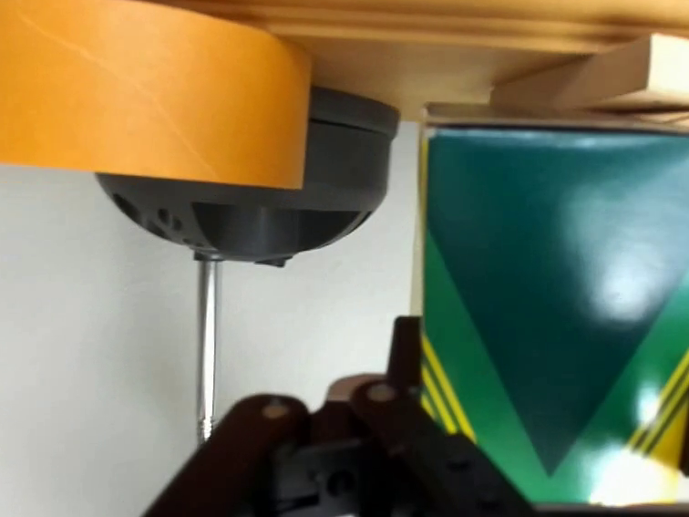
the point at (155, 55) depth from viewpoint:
200 millimetres.
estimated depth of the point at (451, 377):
127 millimetres.
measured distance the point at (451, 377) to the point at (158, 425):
435 millimetres.
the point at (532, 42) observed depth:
201 millimetres.
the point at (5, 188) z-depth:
528 millimetres.
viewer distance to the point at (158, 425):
517 millimetres.
